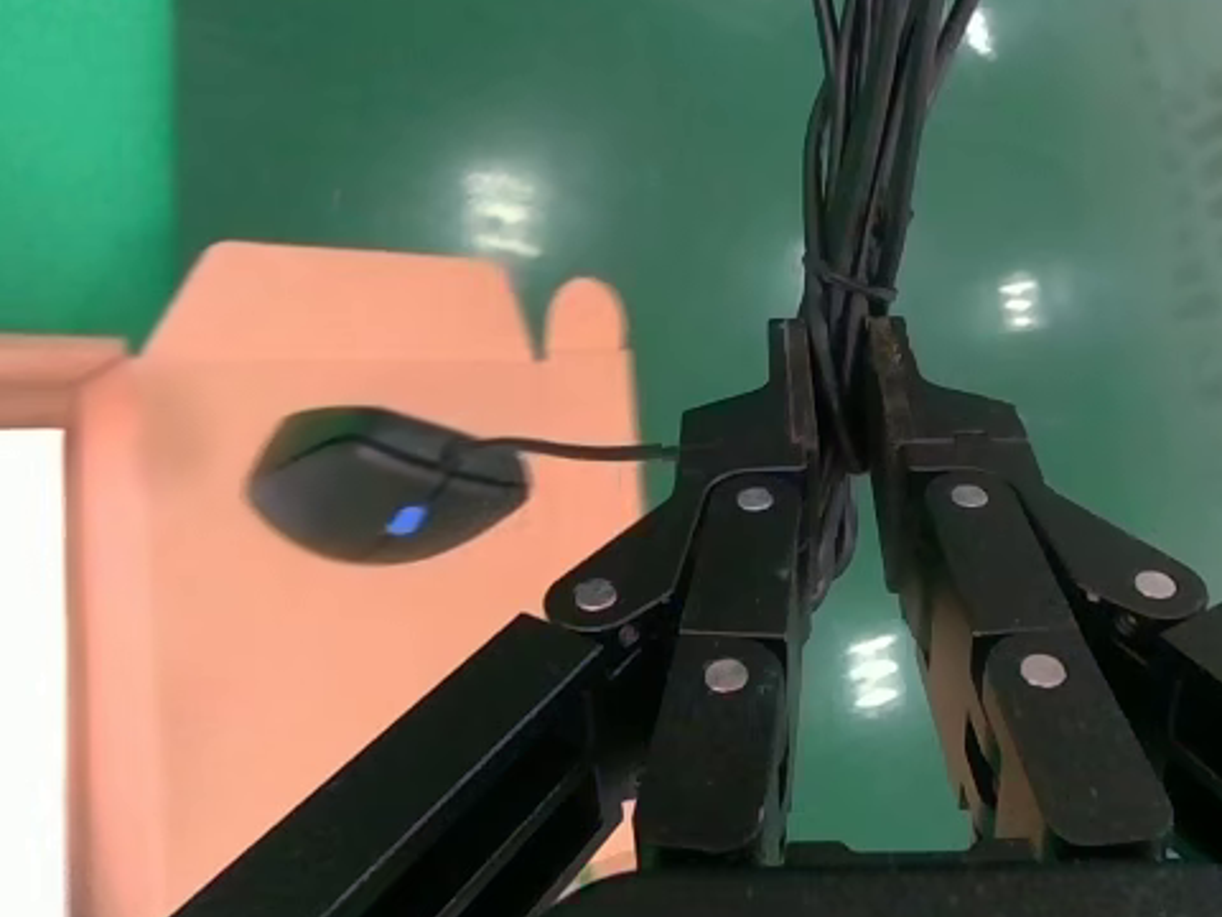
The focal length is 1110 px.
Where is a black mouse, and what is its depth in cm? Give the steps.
Pixel: (378, 485)
Opposite edges: (248, 485), (525, 485)
Size in the image = 525 - 248 = 277 px
Actual size ~ 10.8 cm
Distance from the camera = focal length * actual size / size in the image = 1110 * 10.8 / 277 = 43.3 cm
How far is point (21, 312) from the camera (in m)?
0.420
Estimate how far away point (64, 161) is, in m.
0.445
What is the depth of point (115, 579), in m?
0.399
